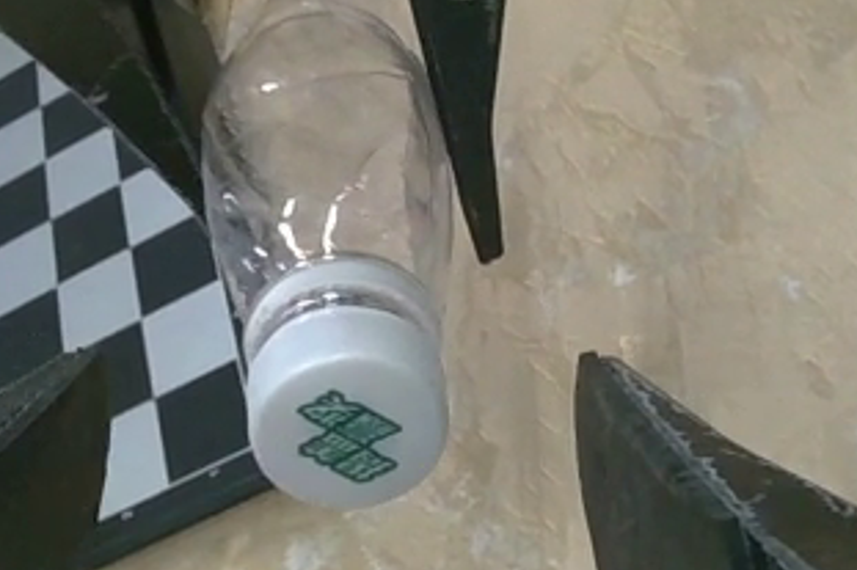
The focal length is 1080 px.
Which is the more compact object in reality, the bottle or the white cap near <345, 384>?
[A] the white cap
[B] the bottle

A

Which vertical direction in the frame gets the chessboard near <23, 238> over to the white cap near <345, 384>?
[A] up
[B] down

B

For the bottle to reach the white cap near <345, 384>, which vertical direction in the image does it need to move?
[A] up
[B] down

B

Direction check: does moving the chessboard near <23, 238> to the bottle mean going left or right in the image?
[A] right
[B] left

A

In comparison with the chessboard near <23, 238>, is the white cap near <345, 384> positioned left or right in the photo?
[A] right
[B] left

A

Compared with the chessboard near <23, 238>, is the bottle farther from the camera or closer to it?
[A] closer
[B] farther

A

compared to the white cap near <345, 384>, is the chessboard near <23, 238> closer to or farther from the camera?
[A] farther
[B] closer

A

